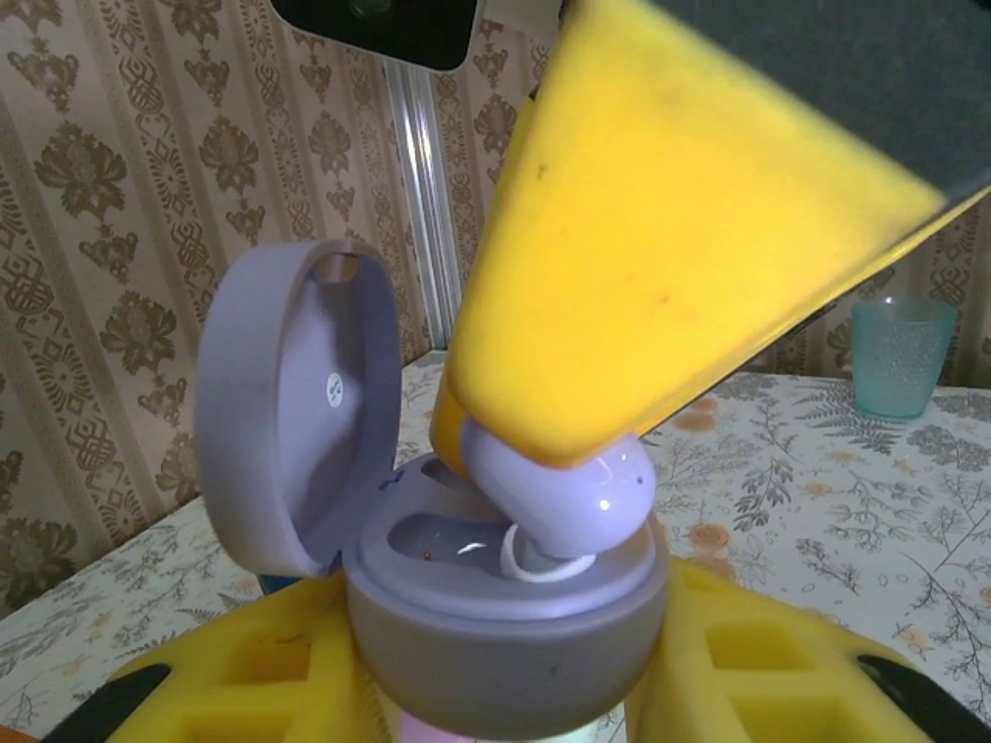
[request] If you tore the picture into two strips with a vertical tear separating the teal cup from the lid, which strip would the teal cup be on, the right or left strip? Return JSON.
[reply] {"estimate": "right"}
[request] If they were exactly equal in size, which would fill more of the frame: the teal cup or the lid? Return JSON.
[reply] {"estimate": "the lid"}
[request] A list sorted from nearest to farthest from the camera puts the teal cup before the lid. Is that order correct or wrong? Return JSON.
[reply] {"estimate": "wrong"}
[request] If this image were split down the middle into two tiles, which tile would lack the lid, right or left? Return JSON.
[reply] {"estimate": "right"}
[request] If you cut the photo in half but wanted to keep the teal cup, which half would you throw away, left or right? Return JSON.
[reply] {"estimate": "left"}
